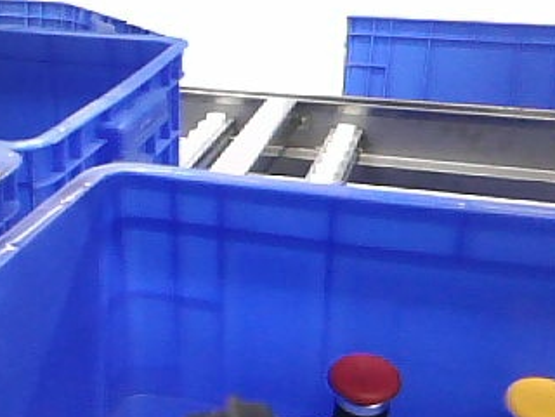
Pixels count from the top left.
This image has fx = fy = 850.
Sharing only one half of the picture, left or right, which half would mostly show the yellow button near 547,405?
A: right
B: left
A
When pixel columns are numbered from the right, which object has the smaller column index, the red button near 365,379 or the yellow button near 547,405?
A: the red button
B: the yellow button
B
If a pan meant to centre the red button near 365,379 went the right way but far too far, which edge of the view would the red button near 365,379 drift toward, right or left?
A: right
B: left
B
